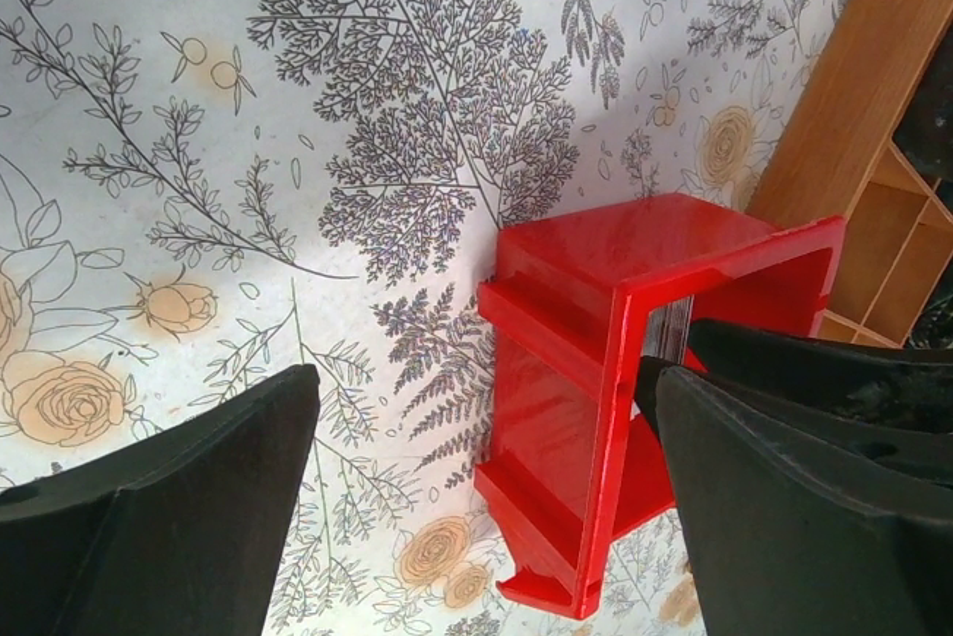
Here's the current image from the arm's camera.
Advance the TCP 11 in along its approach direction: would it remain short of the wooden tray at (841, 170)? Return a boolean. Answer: False
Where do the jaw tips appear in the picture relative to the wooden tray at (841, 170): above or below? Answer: Below
